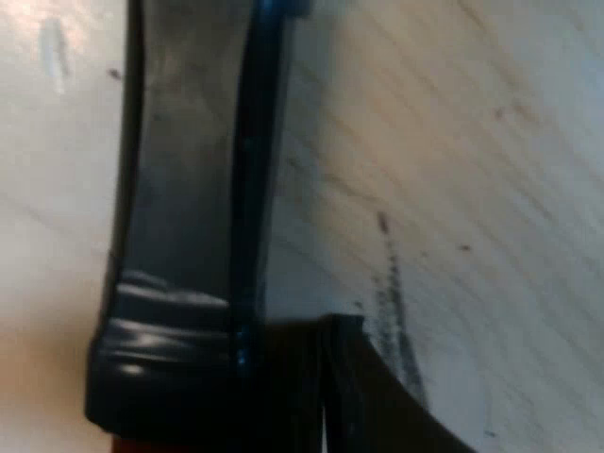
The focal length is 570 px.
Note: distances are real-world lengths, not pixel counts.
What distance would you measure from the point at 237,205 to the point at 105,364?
33mm

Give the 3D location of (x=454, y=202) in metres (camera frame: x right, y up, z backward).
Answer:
(0.024, 0.006, -0.098)

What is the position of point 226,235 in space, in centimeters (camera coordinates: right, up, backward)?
(-1.3, 0.0, -9.0)

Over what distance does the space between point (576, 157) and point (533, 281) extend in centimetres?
2.4

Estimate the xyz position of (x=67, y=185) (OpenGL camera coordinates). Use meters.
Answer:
(-0.039, 0.008, -0.094)

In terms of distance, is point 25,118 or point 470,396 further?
point 470,396

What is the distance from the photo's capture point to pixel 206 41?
0.265 feet

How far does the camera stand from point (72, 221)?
0.096 metres

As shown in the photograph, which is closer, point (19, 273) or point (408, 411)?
point (408, 411)

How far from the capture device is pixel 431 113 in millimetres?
92

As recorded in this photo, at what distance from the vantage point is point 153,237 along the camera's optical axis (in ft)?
0.294

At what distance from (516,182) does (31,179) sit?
79mm

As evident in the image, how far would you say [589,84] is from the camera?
0.092 metres

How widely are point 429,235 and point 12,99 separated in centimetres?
7.1

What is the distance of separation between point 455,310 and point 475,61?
0.045m

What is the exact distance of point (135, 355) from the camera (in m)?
0.091

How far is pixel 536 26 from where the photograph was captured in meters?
0.087

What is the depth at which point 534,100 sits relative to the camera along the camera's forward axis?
0.092m

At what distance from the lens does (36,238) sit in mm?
97

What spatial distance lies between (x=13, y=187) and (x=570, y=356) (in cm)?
10.5
